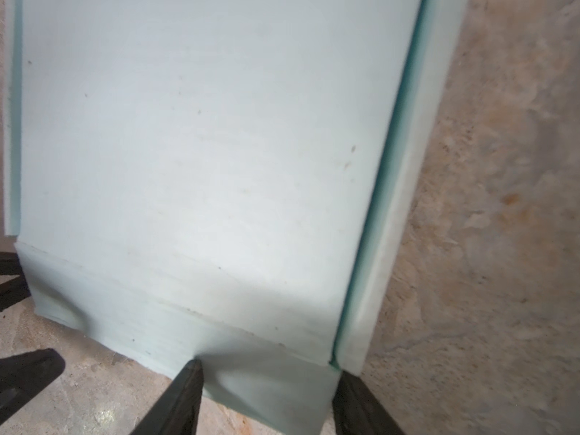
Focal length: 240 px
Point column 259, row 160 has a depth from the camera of 0.074 m.
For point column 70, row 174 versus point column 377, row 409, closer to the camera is point column 377, row 409.
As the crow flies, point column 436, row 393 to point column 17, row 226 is 0.194 m.
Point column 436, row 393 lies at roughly 0.103 m from the camera.
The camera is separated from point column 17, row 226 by 0.097 m.
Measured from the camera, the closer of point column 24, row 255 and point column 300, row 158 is point column 300, row 158.
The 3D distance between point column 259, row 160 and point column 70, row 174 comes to 0.081 m.
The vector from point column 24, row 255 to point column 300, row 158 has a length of 0.132 m.
